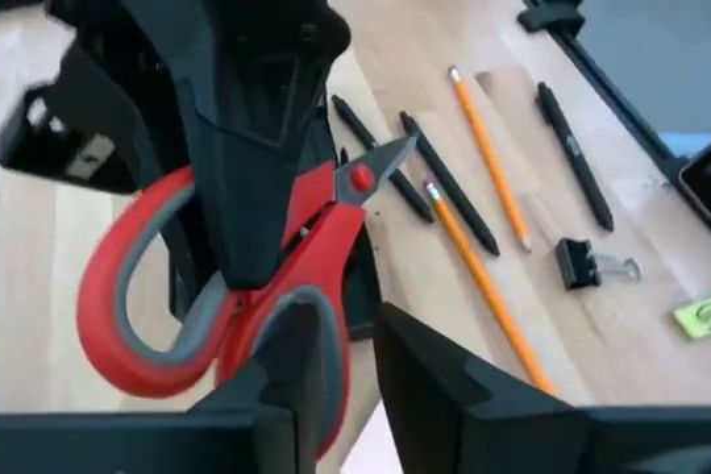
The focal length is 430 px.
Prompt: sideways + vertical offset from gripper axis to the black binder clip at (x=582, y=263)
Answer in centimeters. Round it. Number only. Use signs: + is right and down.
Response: 17, 5

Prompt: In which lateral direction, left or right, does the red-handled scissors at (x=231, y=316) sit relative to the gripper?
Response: left

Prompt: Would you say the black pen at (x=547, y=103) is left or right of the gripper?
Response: right

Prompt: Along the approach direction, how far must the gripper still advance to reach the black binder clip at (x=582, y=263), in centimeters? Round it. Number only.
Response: 16

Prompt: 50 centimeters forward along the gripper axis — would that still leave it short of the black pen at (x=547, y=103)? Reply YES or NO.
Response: NO.

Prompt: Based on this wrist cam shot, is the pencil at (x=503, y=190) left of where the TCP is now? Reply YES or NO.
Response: NO.

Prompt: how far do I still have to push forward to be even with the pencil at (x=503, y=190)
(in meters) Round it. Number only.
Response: 0.21

